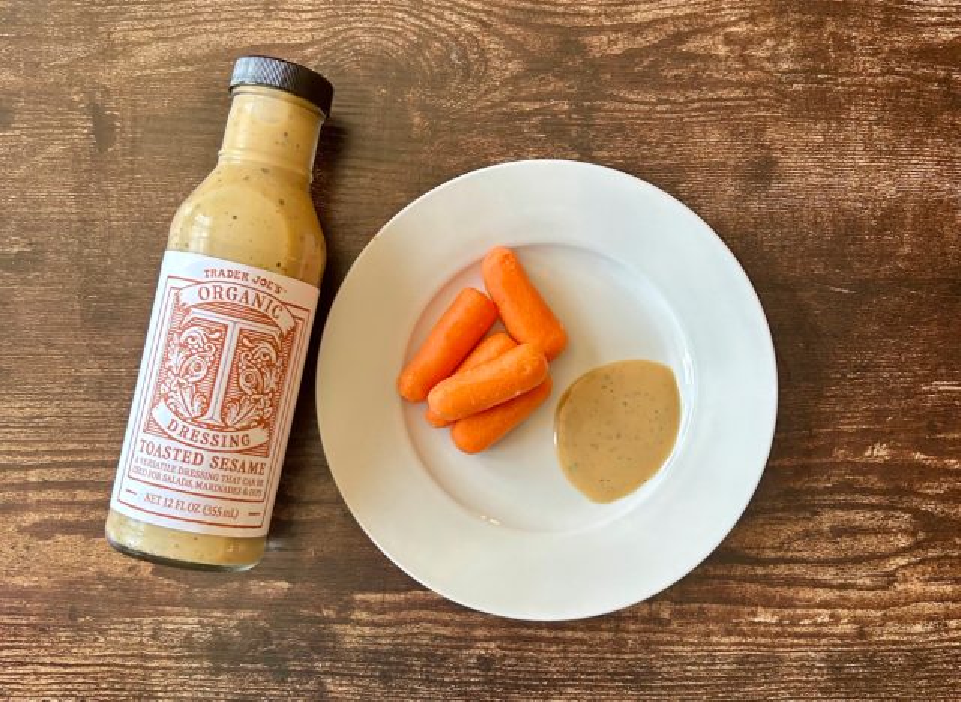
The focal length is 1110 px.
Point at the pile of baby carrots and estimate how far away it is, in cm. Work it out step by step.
Pixel: (488, 362)
Edge pixels: (451, 435), (526, 273)
Apparent size = √((526 − 451)² + (435 − 273)²) = 179 px
True size ≈ 7.5 cm
Distance from the camera = focal length × true size / apparent size = 1110 × 7.5 / 179 = 46.5 cm
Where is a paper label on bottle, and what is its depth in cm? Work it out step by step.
Pixel: (215, 398)
Edge pixels: (185, 530), (242, 266)
Apparent size = √((242 − 185)² + (530 − 266)²) = 270 px
True size ≈ 10.5 cm
Distance from the camera = focal length × true size / apparent size = 1110 × 10.5 / 270 = 43.2 cm
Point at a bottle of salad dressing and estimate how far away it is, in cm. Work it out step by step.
Pixel: (228, 336)
Edge pixels: (179, 561), (287, 62)
Apparent size = √((287 − 179)² + (561 − 62)²) = 511 px
True size ≈ 19.8 cm
Distance from the camera = focal length × true size / apparent size = 1110 × 19.8 / 511 = 43.0 cm
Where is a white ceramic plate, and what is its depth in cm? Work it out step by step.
Pixel: (520, 480)
Edge pixels: (439, 588), (659, 192)
Apparent size = √((659 − 439)² + (588 − 192)²) = 453 px
True size ≈ 19.0 cm
Distance from the camera = focal length × true size / apparent size = 1110 × 19.0 / 453 = 46.6 cm
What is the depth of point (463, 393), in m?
0.45
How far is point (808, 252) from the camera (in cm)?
48.0
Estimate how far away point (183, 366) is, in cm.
42.7
